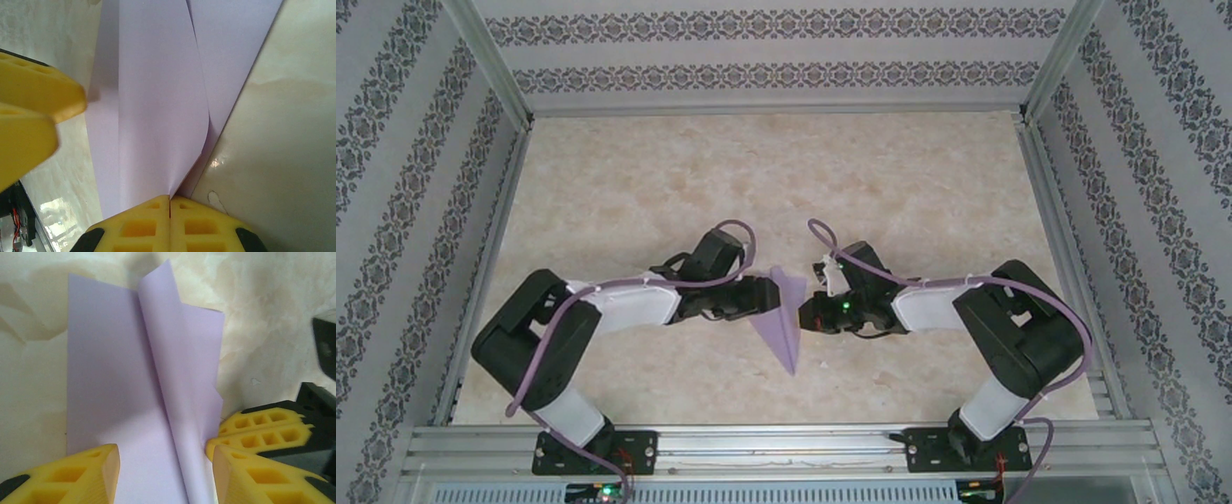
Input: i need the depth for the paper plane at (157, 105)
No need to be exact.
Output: approx. 0.09 m
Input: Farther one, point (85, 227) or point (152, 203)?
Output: point (85, 227)
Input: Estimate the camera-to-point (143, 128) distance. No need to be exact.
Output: approx. 0.10 m
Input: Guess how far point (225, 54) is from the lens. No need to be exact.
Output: approx. 0.07 m
